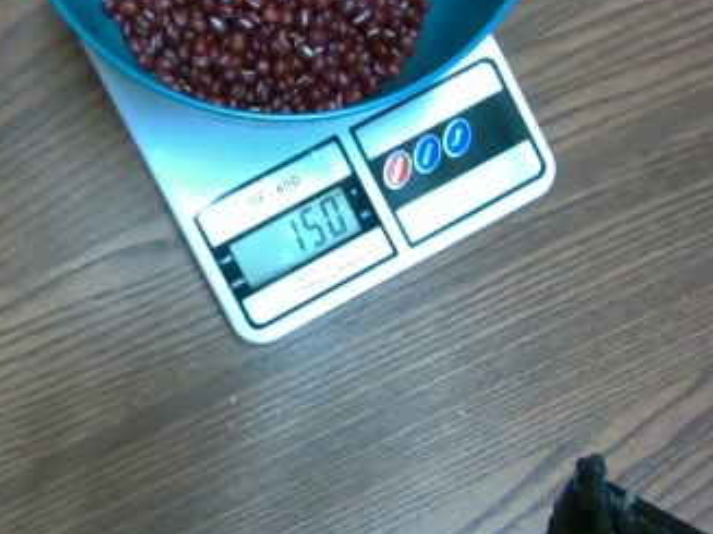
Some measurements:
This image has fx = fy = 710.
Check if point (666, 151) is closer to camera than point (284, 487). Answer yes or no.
no
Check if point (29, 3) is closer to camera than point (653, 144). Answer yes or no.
yes
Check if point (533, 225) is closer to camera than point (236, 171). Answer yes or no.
no
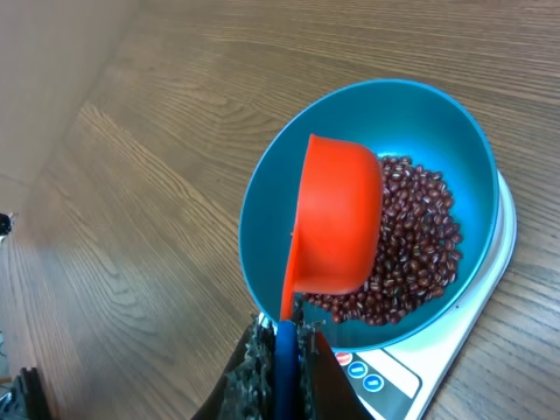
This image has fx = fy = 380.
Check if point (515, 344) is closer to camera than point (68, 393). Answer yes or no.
yes
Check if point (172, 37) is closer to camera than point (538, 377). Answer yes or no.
no
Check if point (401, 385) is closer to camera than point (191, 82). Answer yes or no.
yes
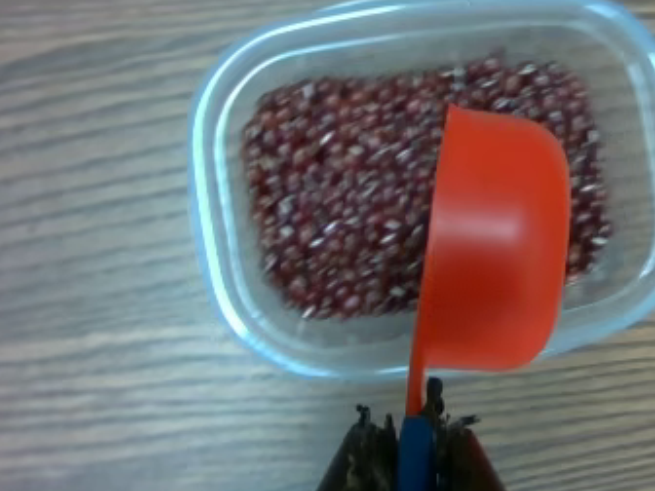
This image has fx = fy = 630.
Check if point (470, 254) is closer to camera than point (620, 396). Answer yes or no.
yes
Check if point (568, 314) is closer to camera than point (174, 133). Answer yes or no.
yes
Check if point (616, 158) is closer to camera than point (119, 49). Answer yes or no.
yes
